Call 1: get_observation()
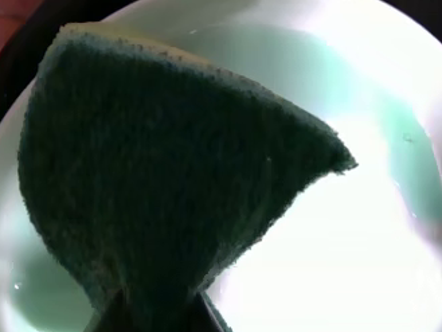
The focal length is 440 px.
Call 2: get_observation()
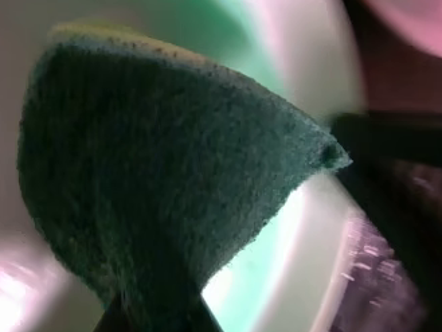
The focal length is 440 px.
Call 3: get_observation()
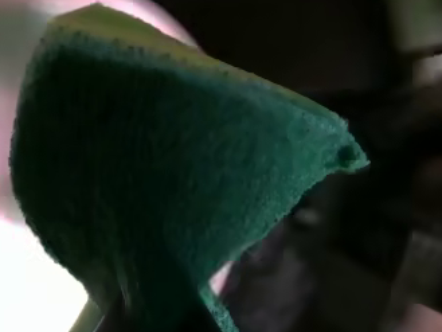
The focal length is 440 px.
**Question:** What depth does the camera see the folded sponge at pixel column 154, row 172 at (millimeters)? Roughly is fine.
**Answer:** 88mm

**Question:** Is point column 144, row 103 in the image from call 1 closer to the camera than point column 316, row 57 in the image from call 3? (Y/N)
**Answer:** Y

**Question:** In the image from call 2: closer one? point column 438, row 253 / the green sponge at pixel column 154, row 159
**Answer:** the green sponge at pixel column 154, row 159

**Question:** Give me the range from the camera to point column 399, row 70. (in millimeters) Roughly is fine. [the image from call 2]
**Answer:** 176mm

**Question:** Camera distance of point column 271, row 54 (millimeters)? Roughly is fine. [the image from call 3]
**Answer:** 221mm

